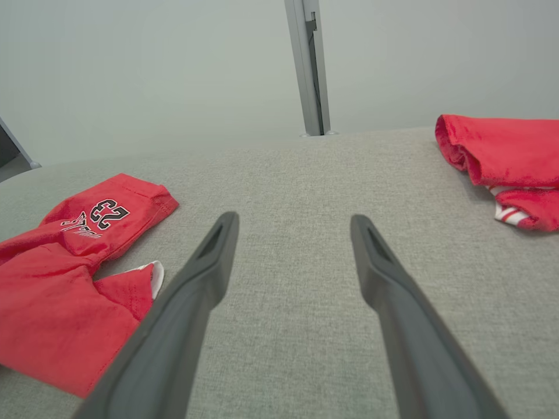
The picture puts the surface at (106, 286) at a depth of twenty-two centimetres.
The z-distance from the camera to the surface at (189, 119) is seventy-six centimetres.
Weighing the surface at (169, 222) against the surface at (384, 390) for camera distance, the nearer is the surface at (384, 390).
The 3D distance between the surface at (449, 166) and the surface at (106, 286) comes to thirty-two centimetres.
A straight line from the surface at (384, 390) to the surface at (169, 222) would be twenty-four centimetres long.
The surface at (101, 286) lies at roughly twenty-two centimetres from the camera.
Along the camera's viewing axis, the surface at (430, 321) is six centimetres out.
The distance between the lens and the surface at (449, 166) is twenty-eight centimetres.
